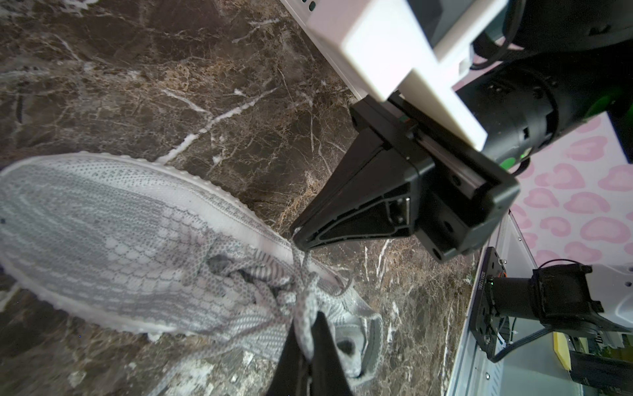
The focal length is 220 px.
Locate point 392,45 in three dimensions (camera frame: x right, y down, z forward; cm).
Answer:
(2.5, -4.3, 6.7)

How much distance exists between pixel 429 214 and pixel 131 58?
23.8cm

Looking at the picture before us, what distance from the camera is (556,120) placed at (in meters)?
0.119

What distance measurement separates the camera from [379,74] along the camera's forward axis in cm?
7.0

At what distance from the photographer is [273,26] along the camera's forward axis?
260 mm

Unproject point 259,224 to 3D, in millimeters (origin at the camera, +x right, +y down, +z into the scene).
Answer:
(-37, 19, 166)

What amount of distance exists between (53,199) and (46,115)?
6.6 cm

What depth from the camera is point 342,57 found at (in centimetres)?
6.8

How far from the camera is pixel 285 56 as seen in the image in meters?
0.261

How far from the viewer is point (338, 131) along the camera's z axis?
284 mm

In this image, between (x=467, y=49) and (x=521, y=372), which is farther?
(x=521, y=372)

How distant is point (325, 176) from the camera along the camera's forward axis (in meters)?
0.256

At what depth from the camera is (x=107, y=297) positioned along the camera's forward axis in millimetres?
112

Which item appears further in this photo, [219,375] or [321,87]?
[321,87]

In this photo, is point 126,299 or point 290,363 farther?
point 126,299

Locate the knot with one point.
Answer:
[301, 284]

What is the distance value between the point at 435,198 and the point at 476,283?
41.2cm

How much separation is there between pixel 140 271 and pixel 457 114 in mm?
172
